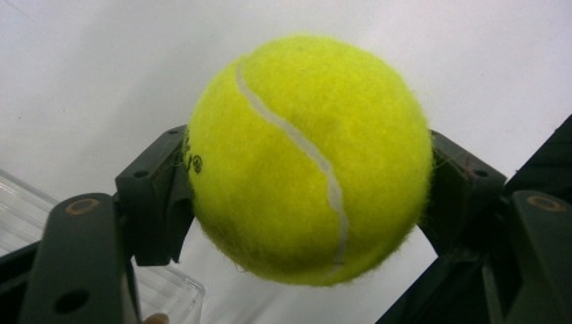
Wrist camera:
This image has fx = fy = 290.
The picture puts the point at [172, 61] at a depth of 15 cm.
The distance between the lens and the yellow tennis ball seen at [306, 158] is 7 cm.
A string stretched from the yellow tennis ball seen at [306, 158] to the point at [487, 15] would measure 17 cm.
Measured from the camera, the point at [487, 15] is 17 cm away.
